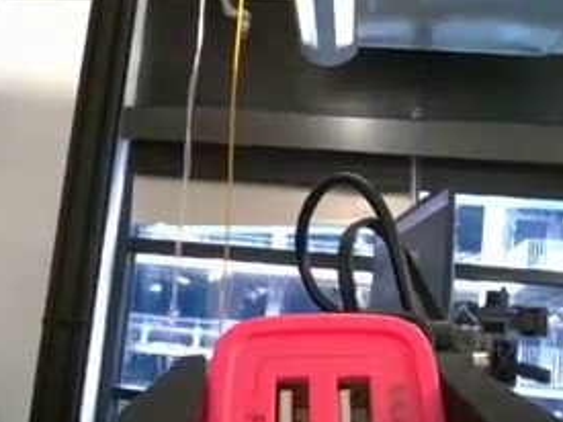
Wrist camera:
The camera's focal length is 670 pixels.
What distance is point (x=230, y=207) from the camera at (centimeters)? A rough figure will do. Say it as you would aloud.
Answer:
Three hundred fifteen centimetres
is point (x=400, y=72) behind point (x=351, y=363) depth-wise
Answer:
Yes
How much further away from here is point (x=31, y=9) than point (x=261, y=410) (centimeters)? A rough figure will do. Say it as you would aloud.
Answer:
Three hundred twelve centimetres
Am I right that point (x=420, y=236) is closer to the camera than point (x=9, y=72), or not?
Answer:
Yes
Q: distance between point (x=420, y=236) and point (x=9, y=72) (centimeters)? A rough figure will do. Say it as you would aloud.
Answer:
Two hundred sixty-six centimetres
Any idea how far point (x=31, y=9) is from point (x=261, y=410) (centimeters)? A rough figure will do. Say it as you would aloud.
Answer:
Three hundred forty-eight centimetres
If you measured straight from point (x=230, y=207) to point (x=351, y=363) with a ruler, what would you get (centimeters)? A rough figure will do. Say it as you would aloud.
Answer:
Three hundred six centimetres
